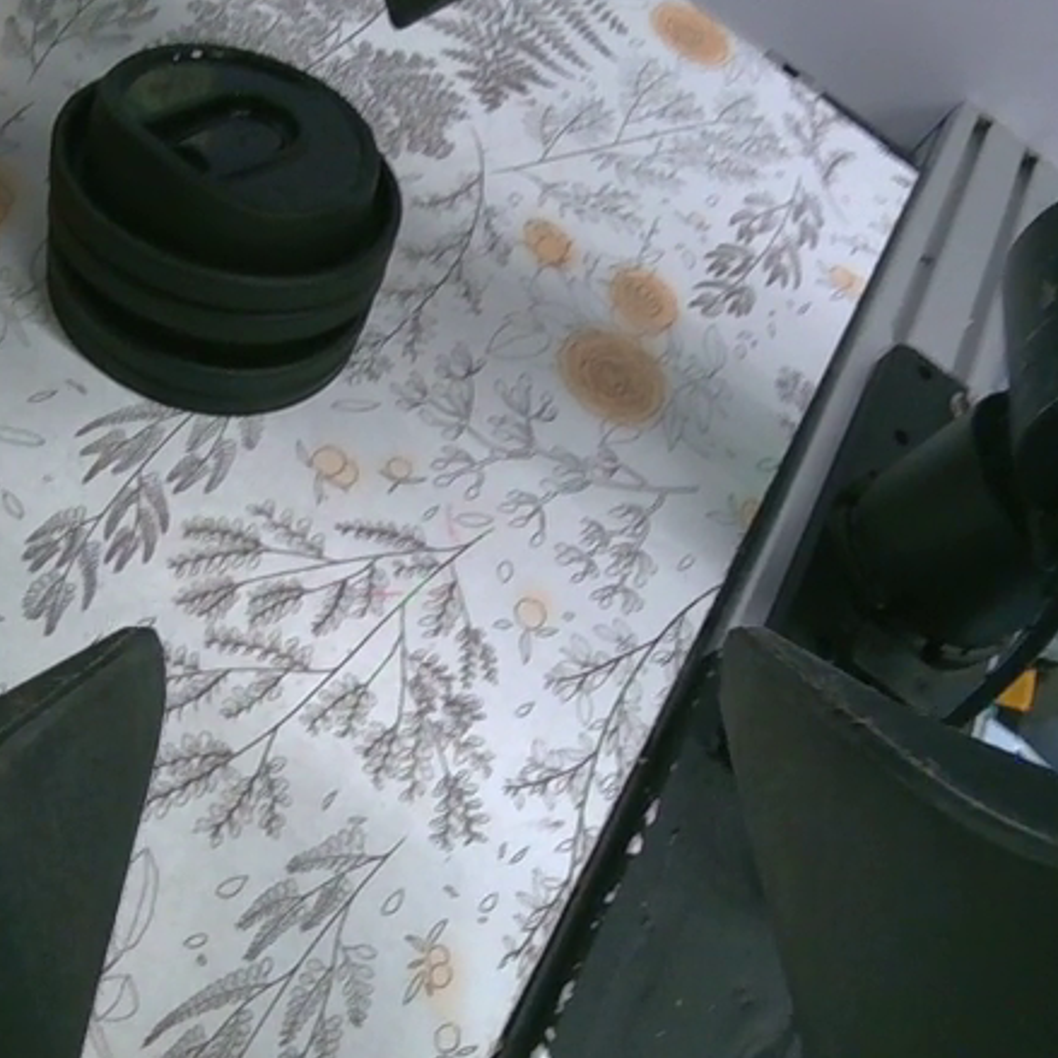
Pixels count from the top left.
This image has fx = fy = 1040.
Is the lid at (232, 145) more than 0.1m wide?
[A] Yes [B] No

B

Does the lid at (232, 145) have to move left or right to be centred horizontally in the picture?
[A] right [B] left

A

